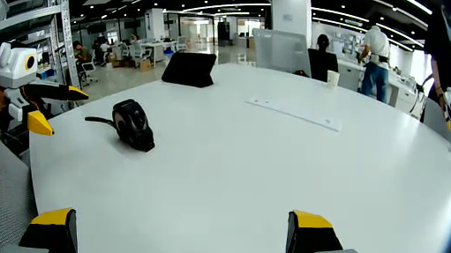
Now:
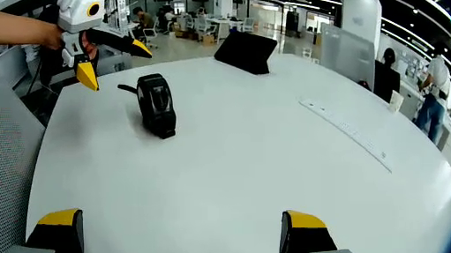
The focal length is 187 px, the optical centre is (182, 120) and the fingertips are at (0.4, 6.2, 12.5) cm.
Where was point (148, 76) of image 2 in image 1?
[123, 102]
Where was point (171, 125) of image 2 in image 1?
[151, 139]
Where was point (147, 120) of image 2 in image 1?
[128, 139]
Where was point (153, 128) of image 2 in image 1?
[135, 144]
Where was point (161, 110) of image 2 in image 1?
[140, 128]
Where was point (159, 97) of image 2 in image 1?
[138, 117]
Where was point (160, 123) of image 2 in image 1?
[141, 139]
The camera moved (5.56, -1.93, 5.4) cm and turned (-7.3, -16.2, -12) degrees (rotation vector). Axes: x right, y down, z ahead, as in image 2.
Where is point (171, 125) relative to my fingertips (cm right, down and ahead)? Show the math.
Match in image 1: (151, 139)
Lens distortion: small
With the camera's turn undone = (151, 139) rotated by (7.3, 16.2, 12) degrees = (203, 114)
Shift in x = 203 − 171 = 32 px
Pixels from centre = 203 − 182 = 21 px
Depth = (focal length × move right − pixels from centre × move ahead) ÷ shift = (187 × 5.56 − 21 × 5.4) ÷ 32 = (1039.72 − 113.4) ÷ 32 = 926.32 ÷ 32 = 28.9 cm
Right of the camera = (x − centre x) × depth ÷ focal length = (171 − 182) × 28.9 ÷ 187 = -1.7 cm
Down from the camera = (y − centre y) × depth ÷ focal length = (125 − 120) × 28.9 ÷ 187 = 0.8 cm
From the fingertips = (right, down, depth) − fingertips = (-1.7, 0.8, 28.9) − (0.4, 6.2, 12.5) = (-2.1, -5.4, 16.4) cm
Would the fingertips close on that exact spot? no
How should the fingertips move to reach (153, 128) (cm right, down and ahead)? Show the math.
Match in image 1: (135, 144)
Lens distortion: small
With the camera's turn undone = (135, 144) rotated by (7.3, 16.2, 12) degrees = (187, 115)
Shift in x = 187 − 153 = 34 px
Pixels from centre = 187 − 182 = 5 px
Depth = (focal length × move right − pixels from centre × move ahead) ÷ shift = (187 × 5.56 − 5 × 5.4) ÷ 34 = (1039.72 − 27) ÷ 34 = 1012.72 ÷ 34 = 29.8 cm
Right of the camera = (x − centre x) × depth ÷ focal length = (153 − 182) × 29.8 ÷ 187 = -4.6 cm
Down from the camera = (y − centre y) × depth ÷ focal length = (128 − 120) × 29.8 ÷ 187 = 1.3 cm
From the fingertips = (right, down, depth) − fingertips = (-4.6, 1.3, 29.8) − (0.4, 6.2, 12.5) = (-5.0, -4.9, 17.3) cm
Would the fingertips close on that exact spot? no
